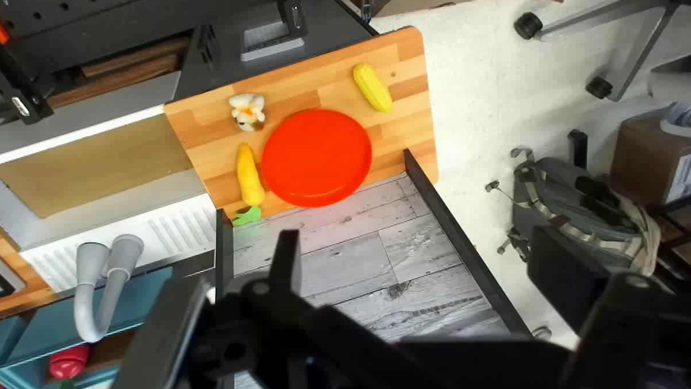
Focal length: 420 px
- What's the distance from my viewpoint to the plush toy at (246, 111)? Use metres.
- ~0.609 m
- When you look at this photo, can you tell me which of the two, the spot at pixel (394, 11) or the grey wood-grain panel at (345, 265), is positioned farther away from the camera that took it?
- the spot at pixel (394, 11)
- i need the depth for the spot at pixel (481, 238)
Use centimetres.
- ~161.7 cm
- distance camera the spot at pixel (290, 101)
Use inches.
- ~25.3 in
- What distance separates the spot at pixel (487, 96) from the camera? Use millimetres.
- ~1294 mm
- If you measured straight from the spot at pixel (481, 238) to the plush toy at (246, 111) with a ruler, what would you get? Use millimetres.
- ~1239 mm
